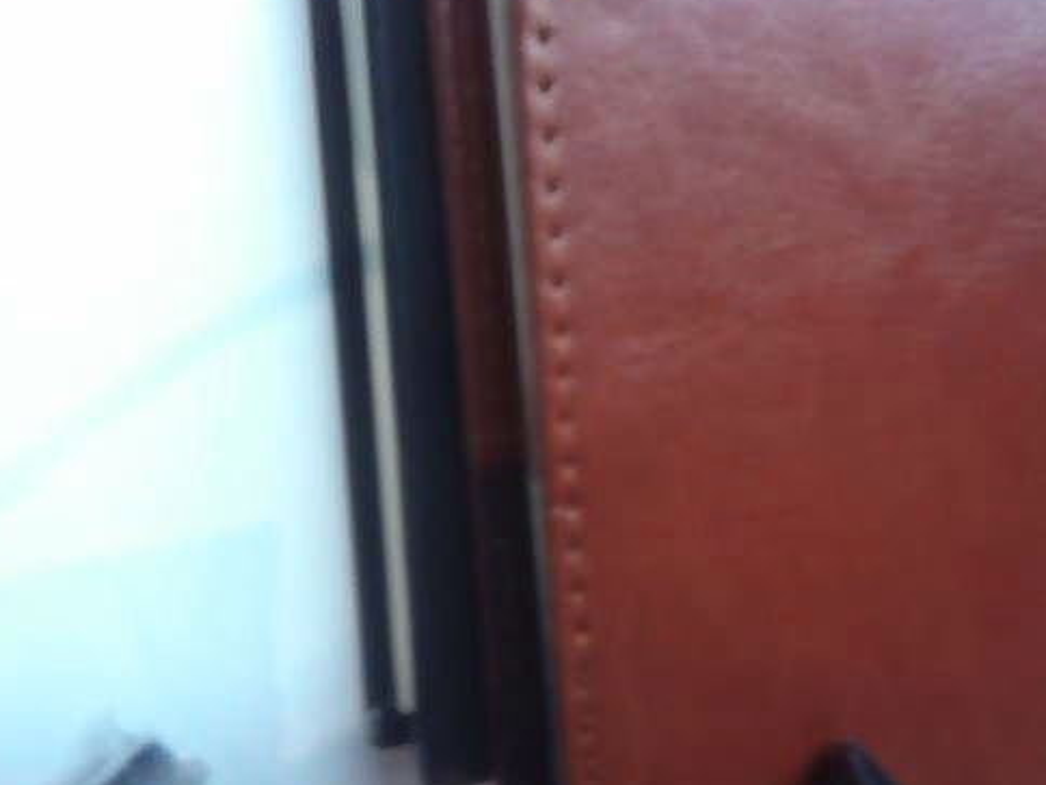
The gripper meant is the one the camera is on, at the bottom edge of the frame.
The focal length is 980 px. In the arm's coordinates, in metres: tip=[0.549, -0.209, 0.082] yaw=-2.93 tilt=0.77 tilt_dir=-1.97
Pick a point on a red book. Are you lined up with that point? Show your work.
Red book: at (893, 342)
Spot straight below the gripper: (452, 751)
Gap right in the picture ≈ 0.037 m
Gap up in the picture ≈ 0.044 m
Picture right, in the arm's axes = (cos(yaw), sin(yaw)) = (cos(-2.93), sin(-2.93)) = (-0.978, -0.210)
Picture up, in the arm's axes = (-sin(yaw), cos(yaw)) = (0.210, -0.978)
Move = gap right × picture right + gap up × picture up = 0.037 × (-0.978, -0.210) + 0.044 × (0.210, -0.978) = (-0.027, -0.051) m
Target = tip + move = (0.549, -0.209) + (-0.027, -0.051) = (0.522, -0.260) m
Length of the move = √((-0.027)² + (-0.051)²) = 0.058 m
Lined up (within 0.02 m)? 0.058 ≥ 0.02, so no
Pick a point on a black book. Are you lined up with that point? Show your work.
Black book: at (437, 513)
Spot straight below the gripper: (452, 751)
Gap right in the picture ≈ -0.004 m
Gap up in the picture ≈ 0.024 m
Picture right, in the arm's axes = (cos(yaw), sin(yaw)) = (cos(-2.93), sin(-2.93)) = (-0.978, -0.210)
Picture up, in the arm's axes = (-sin(yaw), cos(yaw)) = (0.210, -0.978)
Move = gap right × picture right + gap up × picture up = -0.004 × (-0.978, -0.210) + 0.024 × (0.210, -0.978) = (0.009, -0.023) m
Target = tip + move = (0.549, -0.209) + (0.009, -0.023) = (0.558, -0.232) m
Length of the move = √(0.009² + (-0.023)²) = 0.025 m
Lined up (within 0.02 m)? 0.025 ≥ 0.02, so no
